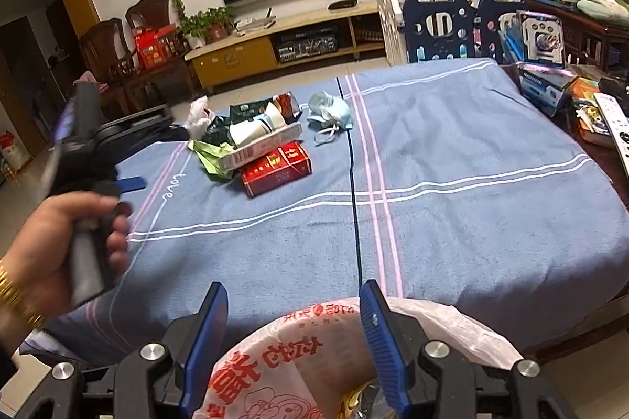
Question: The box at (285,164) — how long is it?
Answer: I make the box at (285,164) about 92 millimetres.

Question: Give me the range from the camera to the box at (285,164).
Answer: Roughly 422 millimetres from the viewpoint.

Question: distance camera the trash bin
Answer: I'd say 268 millimetres.

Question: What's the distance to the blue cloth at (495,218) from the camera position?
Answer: Around 286 millimetres.

